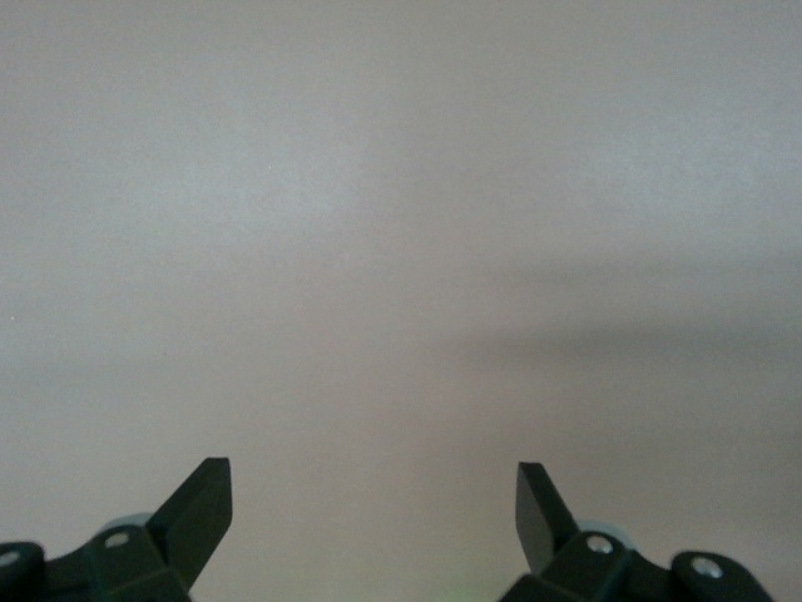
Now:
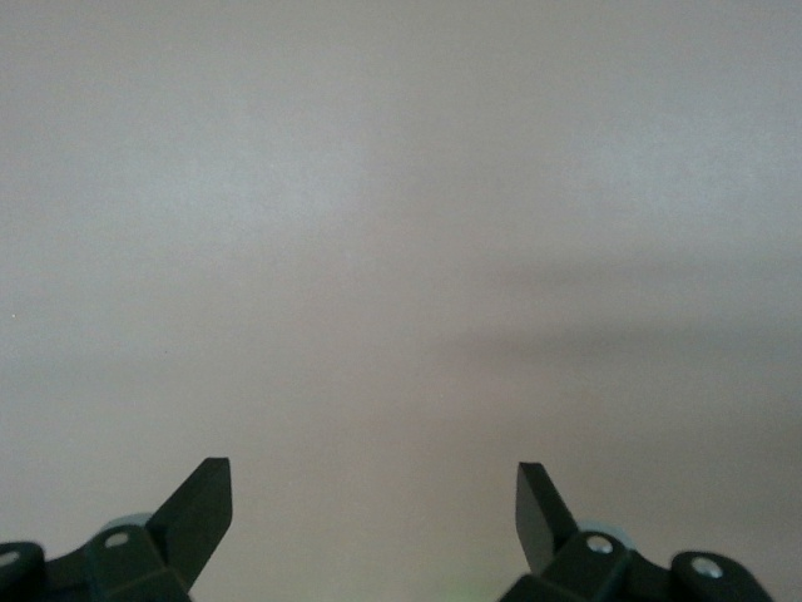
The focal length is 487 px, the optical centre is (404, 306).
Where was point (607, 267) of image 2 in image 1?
[605, 267]
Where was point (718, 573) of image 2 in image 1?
on the gripper
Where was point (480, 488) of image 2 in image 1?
[479, 488]
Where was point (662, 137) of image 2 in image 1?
[659, 136]
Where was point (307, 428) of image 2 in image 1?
[306, 428]
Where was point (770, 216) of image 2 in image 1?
[767, 215]
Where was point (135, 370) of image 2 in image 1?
[135, 371]
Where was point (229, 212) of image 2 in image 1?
[228, 213]
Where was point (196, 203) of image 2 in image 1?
[194, 205]
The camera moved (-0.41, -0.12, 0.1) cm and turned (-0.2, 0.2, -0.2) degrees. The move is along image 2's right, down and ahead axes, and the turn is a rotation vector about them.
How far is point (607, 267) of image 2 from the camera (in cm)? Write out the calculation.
In image 1: (605, 267)
Lens distortion: small
Without the rotation = (605, 267) rotated by (0.2, -0.2, 0.2) degrees = (603, 266)
Shift in x = 603 − 607 = -4 px, too small to triangulate
Depth ≈ 58.2 cm
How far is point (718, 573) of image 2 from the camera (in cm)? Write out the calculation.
In image 1: it moves with the camera, so can't triangulate
Depth ≈ 9.3 cm
